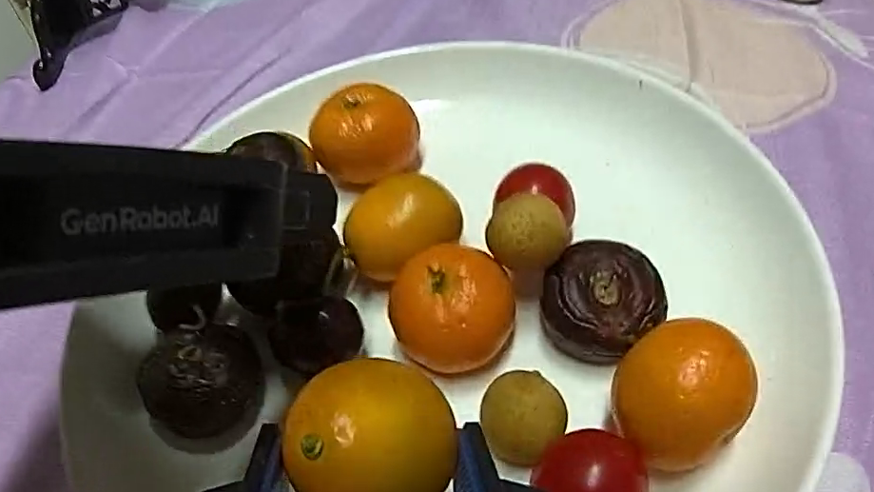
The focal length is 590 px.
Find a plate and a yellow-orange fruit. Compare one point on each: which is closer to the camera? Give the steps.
Plate: pixel (746, 148), depth ~ 17.7 cm
Yellow-orange fruit: pixel (370, 439), depth ~ 10.8 cm
Comparison: 10.8 < 17.7
Closer to the camera: yellow-orange fruit
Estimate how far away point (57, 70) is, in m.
0.461
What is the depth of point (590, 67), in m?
0.225
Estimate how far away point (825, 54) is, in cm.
24.9
